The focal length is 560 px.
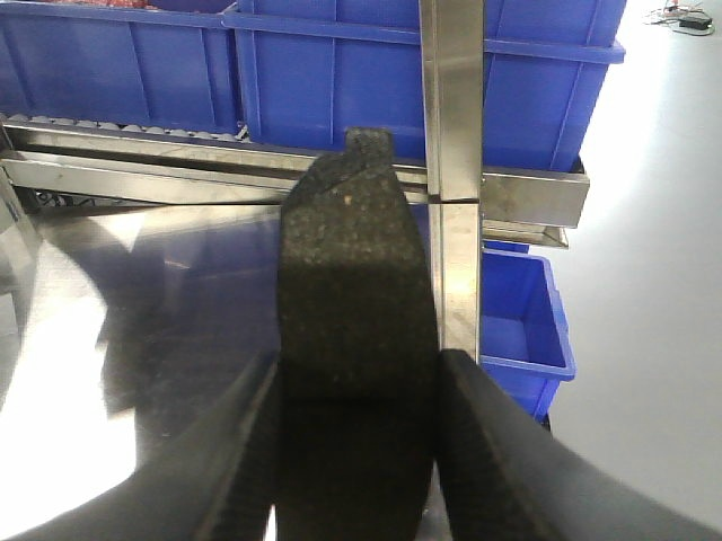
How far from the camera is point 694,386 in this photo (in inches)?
59.29

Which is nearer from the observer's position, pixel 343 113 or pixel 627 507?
pixel 627 507

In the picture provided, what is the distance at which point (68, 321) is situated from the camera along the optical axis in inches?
21.60

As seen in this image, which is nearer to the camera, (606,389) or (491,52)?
(491,52)

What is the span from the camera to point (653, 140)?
2.683m

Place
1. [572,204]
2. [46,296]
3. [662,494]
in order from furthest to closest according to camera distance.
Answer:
[662,494] > [572,204] > [46,296]

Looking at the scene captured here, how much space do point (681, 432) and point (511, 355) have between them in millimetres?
520

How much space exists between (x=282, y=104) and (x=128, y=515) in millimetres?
714

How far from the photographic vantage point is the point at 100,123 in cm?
84.1

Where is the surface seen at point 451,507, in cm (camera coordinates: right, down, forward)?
(1.7, 4.8, 10.6)

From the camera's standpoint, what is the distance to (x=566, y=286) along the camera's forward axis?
1.898 metres

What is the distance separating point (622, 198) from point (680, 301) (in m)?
0.654

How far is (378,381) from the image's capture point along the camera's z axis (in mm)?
113

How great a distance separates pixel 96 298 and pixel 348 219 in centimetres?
54.1

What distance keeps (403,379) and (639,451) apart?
149.4 centimetres

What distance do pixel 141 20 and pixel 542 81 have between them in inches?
20.09

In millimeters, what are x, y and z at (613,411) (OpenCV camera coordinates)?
(661, 412, 1469)

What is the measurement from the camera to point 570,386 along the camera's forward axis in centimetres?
155.1

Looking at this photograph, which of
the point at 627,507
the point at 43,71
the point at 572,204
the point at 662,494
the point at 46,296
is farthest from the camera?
the point at 662,494

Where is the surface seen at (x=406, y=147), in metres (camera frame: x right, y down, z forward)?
(0.062, -0.144, 0.741)

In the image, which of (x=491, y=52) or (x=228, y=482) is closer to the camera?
(x=228, y=482)

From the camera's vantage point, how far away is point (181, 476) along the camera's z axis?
0.244 ft

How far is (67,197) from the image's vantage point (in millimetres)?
783
